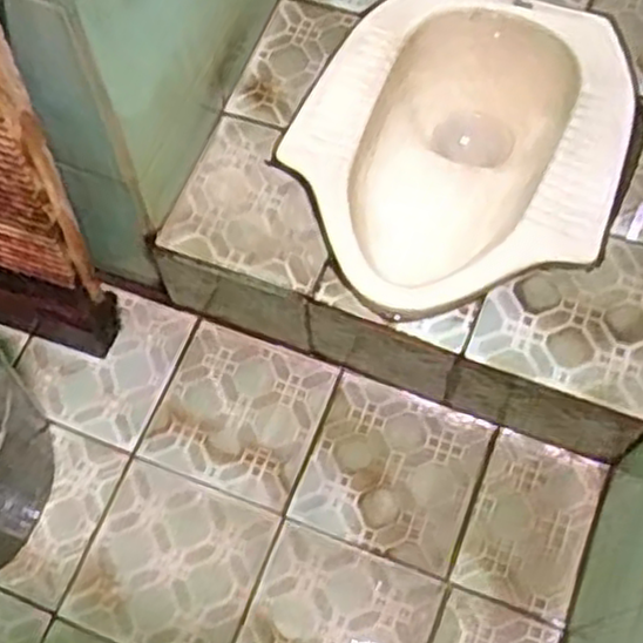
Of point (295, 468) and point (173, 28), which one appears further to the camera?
point (295, 468)

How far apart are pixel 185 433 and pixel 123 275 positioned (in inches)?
9.86

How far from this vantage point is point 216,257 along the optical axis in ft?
3.295

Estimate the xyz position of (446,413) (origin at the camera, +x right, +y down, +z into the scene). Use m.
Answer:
(0.154, 0.115, 1.066)

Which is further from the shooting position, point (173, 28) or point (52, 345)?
point (52, 345)

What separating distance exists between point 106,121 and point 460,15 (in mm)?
589

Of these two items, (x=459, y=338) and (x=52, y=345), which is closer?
(x=459, y=338)

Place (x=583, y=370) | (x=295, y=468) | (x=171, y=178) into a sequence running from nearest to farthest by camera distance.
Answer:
(x=583, y=370) → (x=295, y=468) → (x=171, y=178)

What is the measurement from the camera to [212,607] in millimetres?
972

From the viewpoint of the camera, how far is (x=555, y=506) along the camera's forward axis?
101.7cm

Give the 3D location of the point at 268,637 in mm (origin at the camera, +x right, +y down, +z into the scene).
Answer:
(-61, 358, 959)

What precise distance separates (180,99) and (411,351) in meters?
0.446

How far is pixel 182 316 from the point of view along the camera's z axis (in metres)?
1.146

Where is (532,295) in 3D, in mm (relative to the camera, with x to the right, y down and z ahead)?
(237, -30, 976)

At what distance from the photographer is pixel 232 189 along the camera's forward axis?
41.05 inches

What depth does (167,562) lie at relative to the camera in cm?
99.4

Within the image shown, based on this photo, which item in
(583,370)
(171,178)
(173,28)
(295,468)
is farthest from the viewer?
(171,178)

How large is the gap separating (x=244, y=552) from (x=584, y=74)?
78.4 centimetres

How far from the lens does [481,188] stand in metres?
1.100

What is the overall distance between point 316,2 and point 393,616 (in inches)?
32.30

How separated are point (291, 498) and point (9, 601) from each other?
1.167 ft

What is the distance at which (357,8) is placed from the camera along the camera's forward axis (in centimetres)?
118.9

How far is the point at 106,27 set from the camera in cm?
74.4
